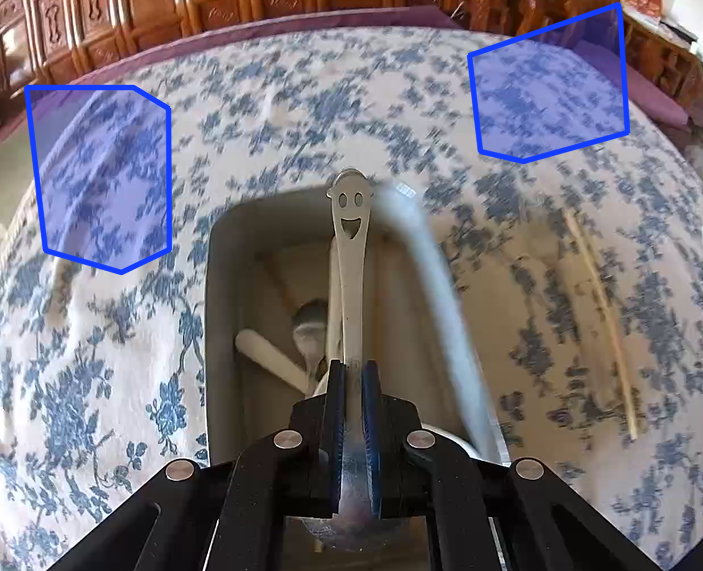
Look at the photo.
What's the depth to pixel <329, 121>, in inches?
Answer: 13.0
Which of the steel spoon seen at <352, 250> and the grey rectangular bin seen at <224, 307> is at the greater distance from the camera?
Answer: grey rectangular bin
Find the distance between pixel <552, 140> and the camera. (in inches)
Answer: 12.7
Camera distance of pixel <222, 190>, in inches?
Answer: 11.1
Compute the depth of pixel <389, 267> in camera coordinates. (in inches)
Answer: 9.2
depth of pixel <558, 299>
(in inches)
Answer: 8.7
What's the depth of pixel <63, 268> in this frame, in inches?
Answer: 9.5
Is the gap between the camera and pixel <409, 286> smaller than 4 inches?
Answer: Nope
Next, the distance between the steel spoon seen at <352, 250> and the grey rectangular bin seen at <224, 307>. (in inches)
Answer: 3.9
